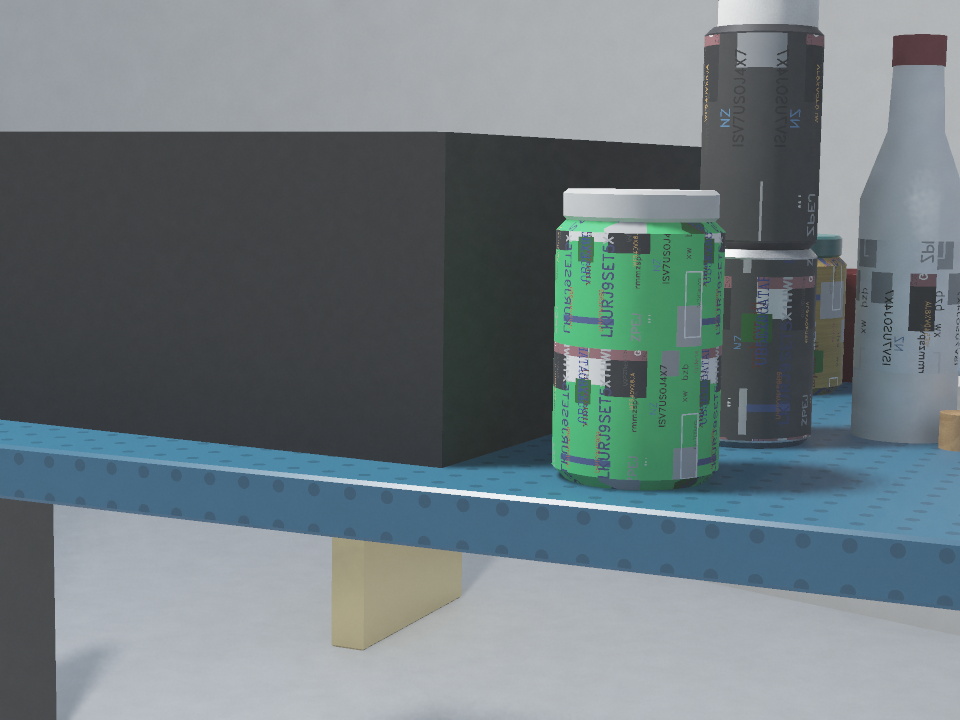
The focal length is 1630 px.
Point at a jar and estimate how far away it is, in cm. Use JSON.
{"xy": [638, 338], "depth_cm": 76.7}
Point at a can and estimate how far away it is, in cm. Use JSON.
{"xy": [763, 132], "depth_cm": 88.4}
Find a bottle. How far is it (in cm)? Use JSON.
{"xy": [909, 260], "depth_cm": 92.0}
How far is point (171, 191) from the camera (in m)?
0.90
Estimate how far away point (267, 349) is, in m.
0.88
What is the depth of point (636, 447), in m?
0.77
